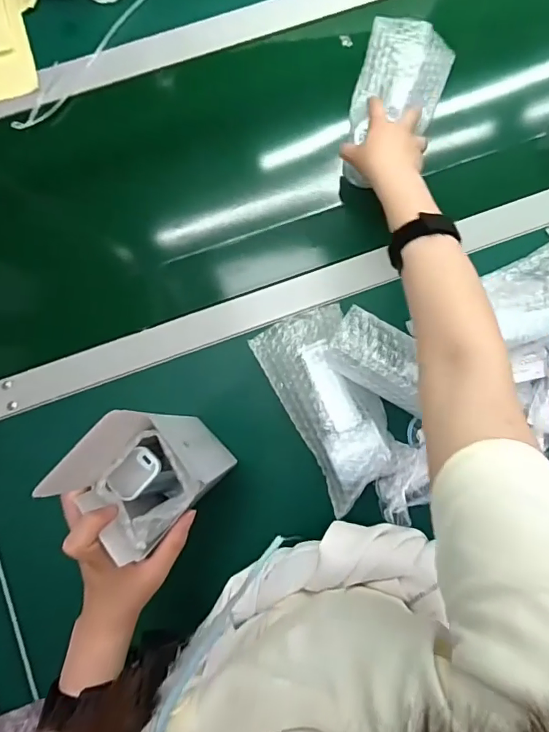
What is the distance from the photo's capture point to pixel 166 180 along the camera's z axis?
2.877ft

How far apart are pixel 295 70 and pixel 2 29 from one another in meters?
0.439

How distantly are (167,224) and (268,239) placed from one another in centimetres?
23.2

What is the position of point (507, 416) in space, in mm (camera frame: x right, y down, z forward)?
(140, 29, 264)

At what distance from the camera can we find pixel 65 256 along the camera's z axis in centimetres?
85.4

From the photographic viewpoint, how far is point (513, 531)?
0.202 metres

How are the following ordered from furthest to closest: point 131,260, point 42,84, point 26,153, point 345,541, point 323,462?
point 131,260 → point 26,153 → point 42,84 → point 323,462 → point 345,541

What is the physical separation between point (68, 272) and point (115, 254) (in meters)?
0.086

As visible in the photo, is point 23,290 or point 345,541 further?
point 23,290

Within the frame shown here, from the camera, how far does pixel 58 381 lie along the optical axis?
60.0 centimetres

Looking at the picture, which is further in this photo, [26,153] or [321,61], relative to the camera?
[321,61]

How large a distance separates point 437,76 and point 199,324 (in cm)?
41.6

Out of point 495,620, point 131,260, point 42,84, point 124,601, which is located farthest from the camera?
point 131,260

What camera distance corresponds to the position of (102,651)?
1.331 ft

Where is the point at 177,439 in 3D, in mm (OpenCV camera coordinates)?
(-72, 55, 406)

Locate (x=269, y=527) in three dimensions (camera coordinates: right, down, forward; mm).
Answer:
(3, 181, 574)

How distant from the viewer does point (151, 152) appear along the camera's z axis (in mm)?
828

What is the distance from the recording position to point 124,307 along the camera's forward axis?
97.5 centimetres

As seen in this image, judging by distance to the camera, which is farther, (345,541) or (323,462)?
(323,462)

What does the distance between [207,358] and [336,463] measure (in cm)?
19.5

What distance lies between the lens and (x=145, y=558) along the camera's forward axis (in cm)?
39.8

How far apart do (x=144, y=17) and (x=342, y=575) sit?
27.18 inches

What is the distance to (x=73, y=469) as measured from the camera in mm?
337
